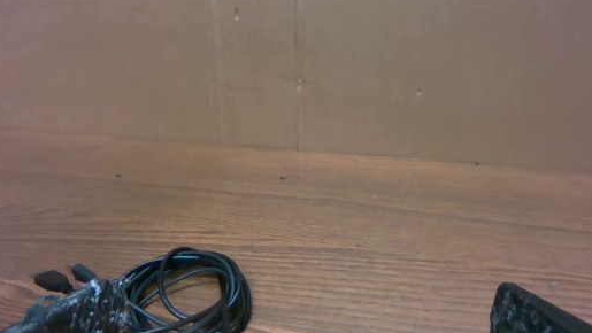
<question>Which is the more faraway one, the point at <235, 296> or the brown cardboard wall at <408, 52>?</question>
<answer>brown cardboard wall</answer>
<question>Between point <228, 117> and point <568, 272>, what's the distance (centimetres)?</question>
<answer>53.7</answer>
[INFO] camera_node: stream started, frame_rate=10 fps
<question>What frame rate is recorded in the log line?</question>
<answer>10 fps</answer>
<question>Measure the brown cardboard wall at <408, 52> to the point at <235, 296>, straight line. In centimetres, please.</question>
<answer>42.8</answer>
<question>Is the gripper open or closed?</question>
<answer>The gripper is open.</answer>
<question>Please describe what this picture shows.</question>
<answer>A bundle of black cable lies on a brown wood-grain surface in front of a plain brown panel, with dark, textured gripper fingertips visible at the lower left and lower right edges.</answer>
